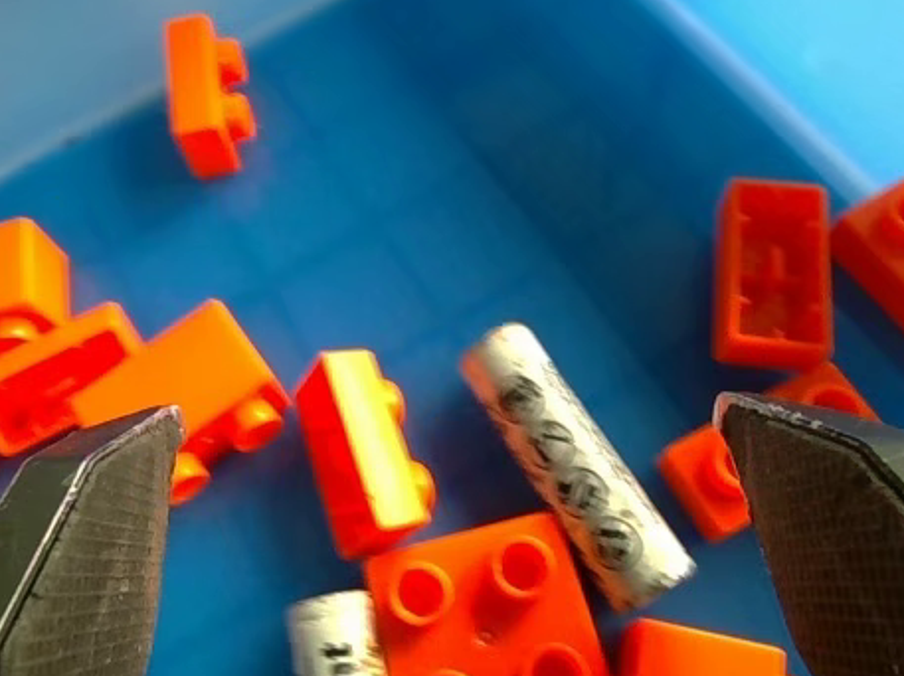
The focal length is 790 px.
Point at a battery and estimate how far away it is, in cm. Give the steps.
Position in the image: (624, 540)
Edges: (485, 334), (659, 594)
Apparent size = sqrt((659 - 485)**2 + (594 - 334)**2) = 313 px
True size ~ 4.7 cm
Distance = focal length * true size / apparent size = 790 * 4.7 / 313 = 11.9 cm
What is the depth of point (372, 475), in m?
0.121
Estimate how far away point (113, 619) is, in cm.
7.5
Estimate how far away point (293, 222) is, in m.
0.158
